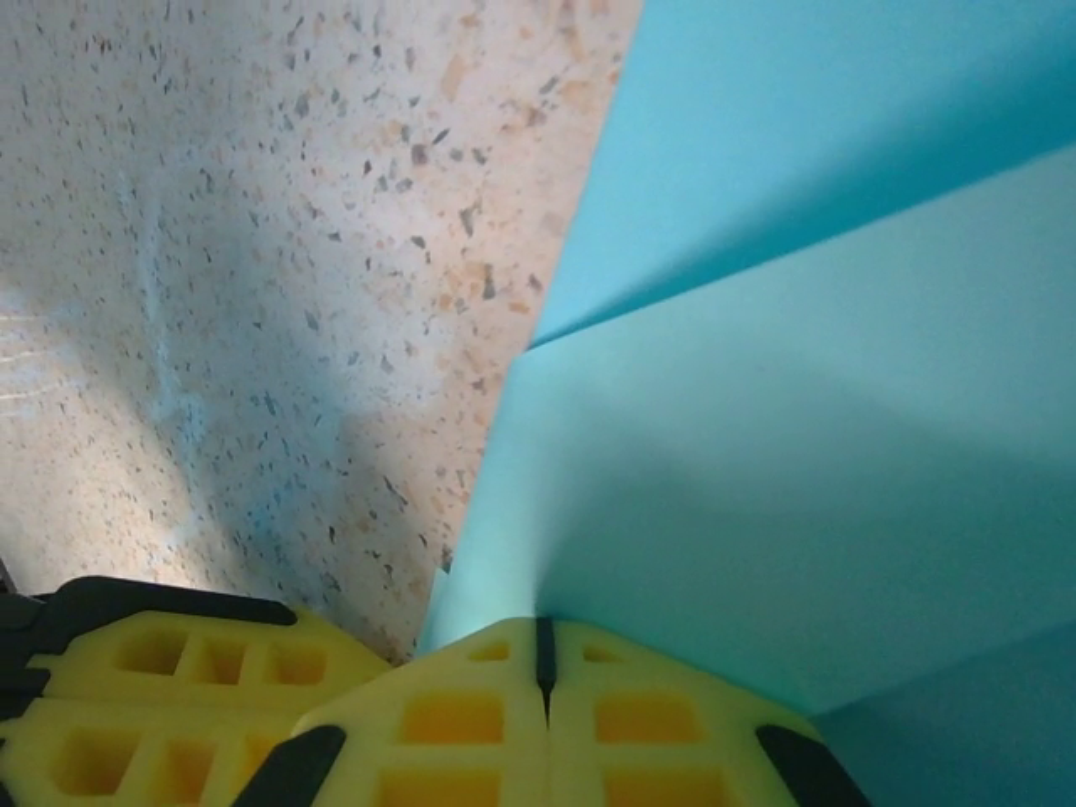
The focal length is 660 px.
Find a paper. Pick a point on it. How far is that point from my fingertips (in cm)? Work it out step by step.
Where the fingertips would meet: at (550, 654), depth: about 9.3 cm
Paper: at (794, 474), depth: about 6.5 cm
Ahead = object depth - fingertip depth = 6.5 - 9.3 = -2.8 cm
Right of the fingertips: about 2.4 cm
Down from the fingertips: about -2.8 cm
Distance = sqrt(ahead^2 + right^2 + down^2) = sqrt((-2.8)^2 + 2.4^2 + (-2.8)^2) = 4.6 cm
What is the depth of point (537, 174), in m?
0.078
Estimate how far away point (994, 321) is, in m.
0.051
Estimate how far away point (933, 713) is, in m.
0.062
